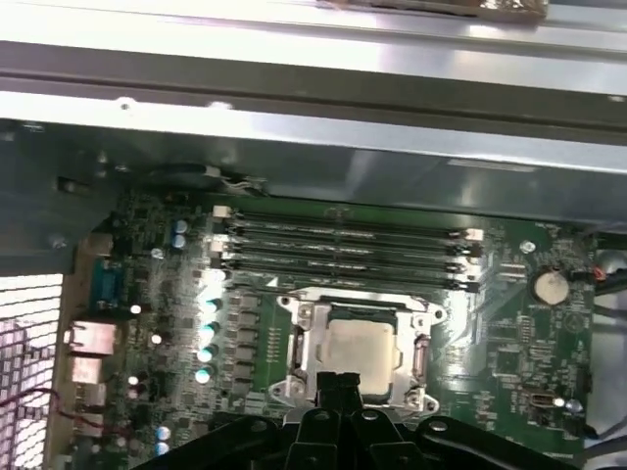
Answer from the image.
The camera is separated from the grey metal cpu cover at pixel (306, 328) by 23cm.
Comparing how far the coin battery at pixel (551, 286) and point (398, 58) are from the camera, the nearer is the coin battery at pixel (551, 286).
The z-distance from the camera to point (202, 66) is 9cm.
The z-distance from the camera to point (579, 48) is 27cm.
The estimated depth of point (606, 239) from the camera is 25cm.
